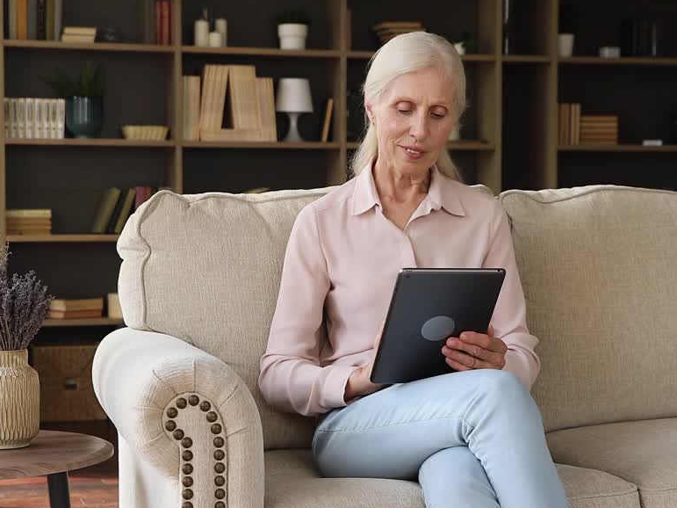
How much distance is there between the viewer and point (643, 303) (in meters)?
2.58

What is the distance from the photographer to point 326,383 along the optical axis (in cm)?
217

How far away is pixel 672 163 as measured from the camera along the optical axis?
6229mm

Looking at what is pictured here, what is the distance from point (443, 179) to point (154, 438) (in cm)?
87

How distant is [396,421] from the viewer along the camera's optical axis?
6.68ft

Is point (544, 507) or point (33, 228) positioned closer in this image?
point (544, 507)

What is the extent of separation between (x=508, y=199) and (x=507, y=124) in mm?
3497

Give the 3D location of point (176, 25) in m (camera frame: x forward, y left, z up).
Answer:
(5.44, 0.71, 1.00)

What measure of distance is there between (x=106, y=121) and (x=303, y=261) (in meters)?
3.59

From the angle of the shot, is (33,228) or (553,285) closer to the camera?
(553,285)

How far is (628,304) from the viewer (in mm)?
2569

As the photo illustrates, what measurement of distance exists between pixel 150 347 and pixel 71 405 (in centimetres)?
330

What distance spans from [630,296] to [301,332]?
756mm

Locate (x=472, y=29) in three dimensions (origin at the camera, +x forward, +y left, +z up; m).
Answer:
(6.01, -0.66, 1.10)

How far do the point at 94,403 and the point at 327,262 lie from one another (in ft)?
10.6

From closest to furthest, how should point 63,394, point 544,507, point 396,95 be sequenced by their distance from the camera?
point 544,507 → point 396,95 → point 63,394

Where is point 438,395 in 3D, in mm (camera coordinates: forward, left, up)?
(1999, -163, -231)

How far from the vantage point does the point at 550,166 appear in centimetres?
575

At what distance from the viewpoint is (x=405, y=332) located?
200 centimetres

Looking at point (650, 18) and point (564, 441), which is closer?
point (564, 441)

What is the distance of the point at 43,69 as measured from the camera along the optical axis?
5.61 metres

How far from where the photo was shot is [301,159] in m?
5.87

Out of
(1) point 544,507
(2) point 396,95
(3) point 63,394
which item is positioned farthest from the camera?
(3) point 63,394
